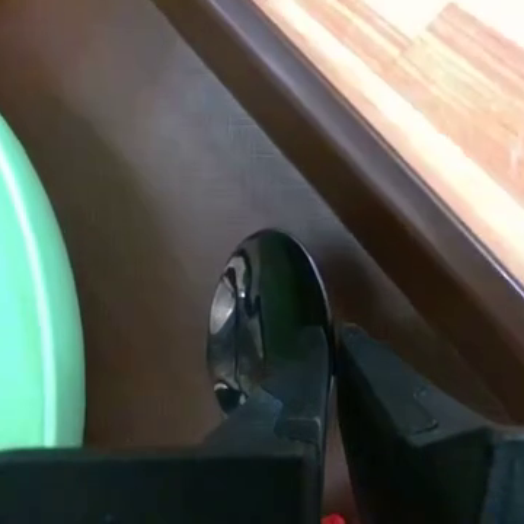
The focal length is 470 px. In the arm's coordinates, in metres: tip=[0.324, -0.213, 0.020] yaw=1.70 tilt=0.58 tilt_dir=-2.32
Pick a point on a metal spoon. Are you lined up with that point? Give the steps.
Metal spoon: at (262, 315)
Going straight down, the gripper lands at: (353, 335)
Error right in the picture ≈ -0.019 m
Error up in the picture ≈ 0.007 m
Picture right, in the arm's axes = (cos(yaw), sin(yaw)) = (cos(1.70), sin(1.70)) = (-0.129, 0.992)
Picture up, in the arm's axes = (-sin(yaw), cos(yaw)) = (-0.992, -0.129)
Move = error right * picture right + error up * picture up = -0.019 * (-0.129, 0.992) + 0.007 * (-0.992, -0.129) = (-0.004, -0.020) m
Goal = tip + move = (0.324, -0.213) + (-0.004, -0.020) = (0.320, -0.233) m
Distance to move = sqrt((-0.004)^2 + (-0.020)^2) = 0.02040 m
Lined up (within 0.02 m)? 0.02040 >= 0.02, so no
